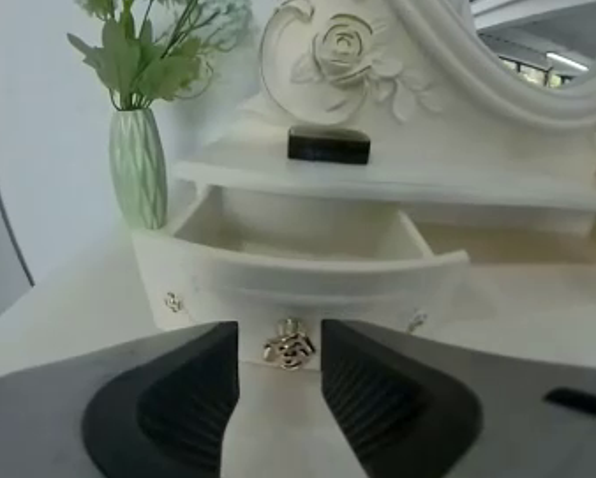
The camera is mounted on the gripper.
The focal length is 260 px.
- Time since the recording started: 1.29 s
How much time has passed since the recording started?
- 1.29 s
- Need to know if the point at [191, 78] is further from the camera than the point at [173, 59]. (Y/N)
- Y
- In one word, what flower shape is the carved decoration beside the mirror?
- Rose
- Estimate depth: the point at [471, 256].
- 26.2 cm
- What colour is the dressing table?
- White or off-white
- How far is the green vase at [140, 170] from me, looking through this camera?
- 21.2 cm
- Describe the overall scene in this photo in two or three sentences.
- A gripper with two dark, ridged fingers faces a white dressing table with an open, empty drawer. A pale green vase of leafy stems stands to the left, and a small black block sits on the shelf above the drawer. Behind it are a carved rose decoration and part of a mirror with a curved frame.
